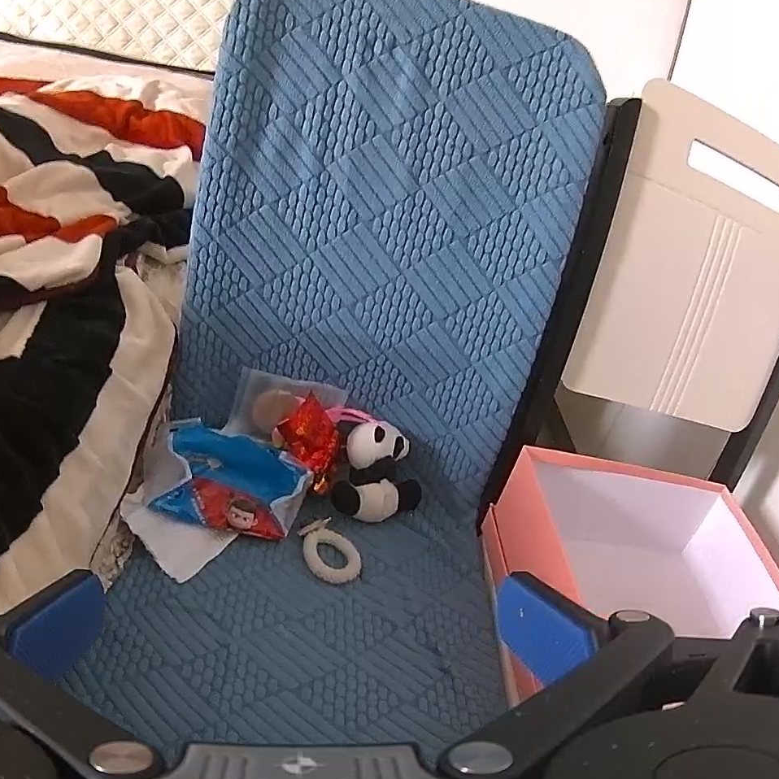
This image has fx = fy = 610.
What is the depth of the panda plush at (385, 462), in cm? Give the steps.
True size ~ 10.0 cm
Opposite edges: (368, 522), (395, 428)
Size in the image = sqrt((395 - 368)**2 + (522 - 428)**2) = 98 px
Distance from the camera = focal length * true size / size in the image = 610 * 10.0 / 98 = 62.2 cm
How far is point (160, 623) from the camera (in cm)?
48.6
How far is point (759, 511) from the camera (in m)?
0.70
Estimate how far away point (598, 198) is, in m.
0.49
